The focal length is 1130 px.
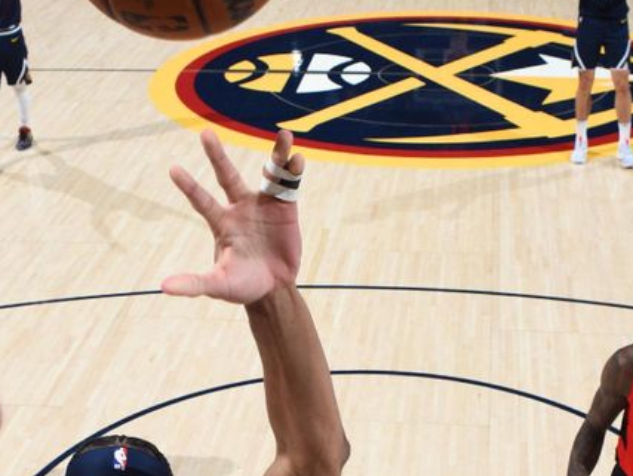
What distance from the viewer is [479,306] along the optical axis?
6.32m

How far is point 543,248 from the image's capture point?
6.99 m

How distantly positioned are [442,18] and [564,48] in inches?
63.4

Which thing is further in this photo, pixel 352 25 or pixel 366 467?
pixel 352 25

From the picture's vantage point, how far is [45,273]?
680 centimetres

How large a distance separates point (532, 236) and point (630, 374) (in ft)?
12.2

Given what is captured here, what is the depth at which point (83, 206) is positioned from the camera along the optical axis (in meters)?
7.70

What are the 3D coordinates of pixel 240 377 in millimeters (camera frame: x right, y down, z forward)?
(-381, 703, 5695)

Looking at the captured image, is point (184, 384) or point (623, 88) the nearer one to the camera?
point (184, 384)

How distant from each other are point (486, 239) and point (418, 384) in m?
1.79

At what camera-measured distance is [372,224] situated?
24.1 ft

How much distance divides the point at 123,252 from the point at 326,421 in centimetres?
504

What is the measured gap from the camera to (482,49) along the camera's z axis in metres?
10.8

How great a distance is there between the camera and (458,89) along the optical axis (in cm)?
974

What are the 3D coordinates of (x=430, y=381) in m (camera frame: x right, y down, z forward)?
(0.57, 0.72, 5.61)

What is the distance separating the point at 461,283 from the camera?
21.6 feet

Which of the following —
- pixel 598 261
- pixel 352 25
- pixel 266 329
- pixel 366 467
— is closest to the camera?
pixel 266 329

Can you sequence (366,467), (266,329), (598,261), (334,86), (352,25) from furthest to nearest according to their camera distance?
(352,25)
(334,86)
(598,261)
(366,467)
(266,329)

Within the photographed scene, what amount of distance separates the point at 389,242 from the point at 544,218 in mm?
1084

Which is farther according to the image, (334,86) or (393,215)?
(334,86)

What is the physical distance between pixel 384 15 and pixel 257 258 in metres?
10.4

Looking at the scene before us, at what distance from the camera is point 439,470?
4.95m

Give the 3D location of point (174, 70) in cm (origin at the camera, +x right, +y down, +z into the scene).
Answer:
(-132, -155, 1055)
